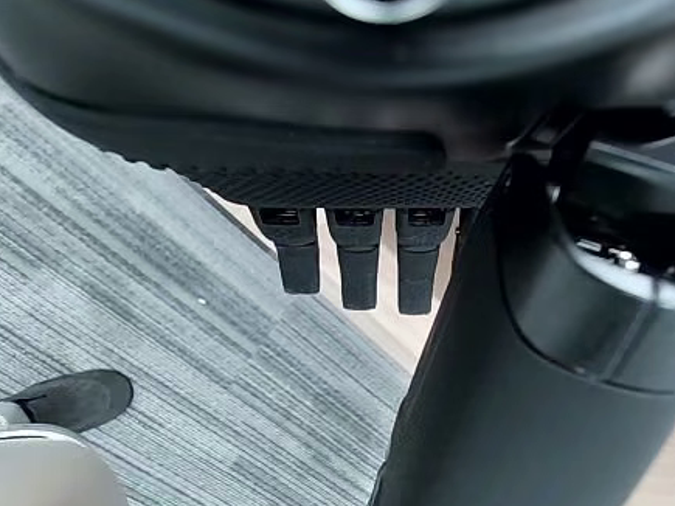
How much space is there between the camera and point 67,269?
0.616 metres

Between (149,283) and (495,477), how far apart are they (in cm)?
64.7

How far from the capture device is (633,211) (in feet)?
0.190

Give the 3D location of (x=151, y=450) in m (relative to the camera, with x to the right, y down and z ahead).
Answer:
(-0.235, 0.253, 0.621)

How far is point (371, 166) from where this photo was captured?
0.073m

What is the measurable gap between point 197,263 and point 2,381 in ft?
0.819

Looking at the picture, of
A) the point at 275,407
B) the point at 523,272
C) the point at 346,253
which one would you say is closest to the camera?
the point at 523,272

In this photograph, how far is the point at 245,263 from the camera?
2.366ft

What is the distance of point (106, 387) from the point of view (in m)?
0.593

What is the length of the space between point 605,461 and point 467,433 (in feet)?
0.064

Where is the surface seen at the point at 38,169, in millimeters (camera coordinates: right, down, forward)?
(-350, -95, 621)

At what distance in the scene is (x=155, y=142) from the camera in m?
0.069

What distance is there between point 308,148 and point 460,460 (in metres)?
0.049

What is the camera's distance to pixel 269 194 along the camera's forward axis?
0.316 ft

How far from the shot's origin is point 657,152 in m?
0.055

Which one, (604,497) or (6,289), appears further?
(6,289)

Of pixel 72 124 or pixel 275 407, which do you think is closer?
pixel 72 124

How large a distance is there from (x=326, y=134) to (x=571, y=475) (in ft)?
0.190

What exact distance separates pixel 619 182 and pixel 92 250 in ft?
2.180

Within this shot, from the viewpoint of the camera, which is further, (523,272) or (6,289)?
(6,289)

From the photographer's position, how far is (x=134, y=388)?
24.58 inches

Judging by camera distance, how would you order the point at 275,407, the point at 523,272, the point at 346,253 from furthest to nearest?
the point at 275,407, the point at 346,253, the point at 523,272

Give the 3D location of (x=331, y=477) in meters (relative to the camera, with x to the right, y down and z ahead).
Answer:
(-0.010, 0.352, 0.726)
